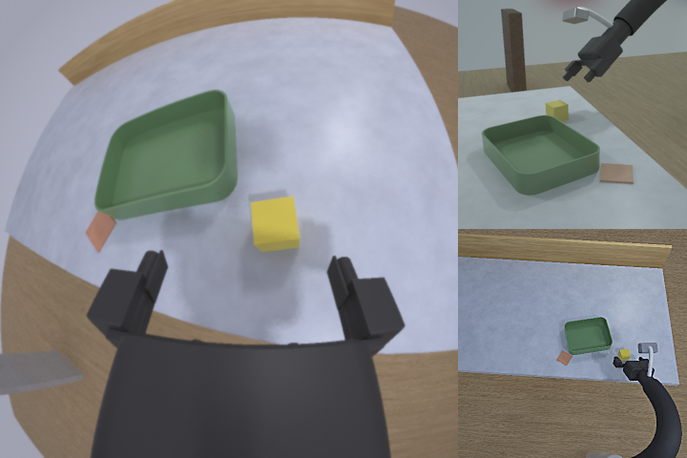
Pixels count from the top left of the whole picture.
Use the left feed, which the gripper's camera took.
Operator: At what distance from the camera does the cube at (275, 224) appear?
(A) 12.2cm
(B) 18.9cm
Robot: B
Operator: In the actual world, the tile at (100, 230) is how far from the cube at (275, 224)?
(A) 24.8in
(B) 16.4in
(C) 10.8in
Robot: C
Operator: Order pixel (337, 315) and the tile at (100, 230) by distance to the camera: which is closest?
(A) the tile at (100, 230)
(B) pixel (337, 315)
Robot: B
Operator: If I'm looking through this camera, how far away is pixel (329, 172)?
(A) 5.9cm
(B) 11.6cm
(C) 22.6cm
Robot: C
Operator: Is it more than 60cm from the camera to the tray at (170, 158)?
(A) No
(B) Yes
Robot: A
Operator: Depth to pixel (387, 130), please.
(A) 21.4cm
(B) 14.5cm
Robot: A
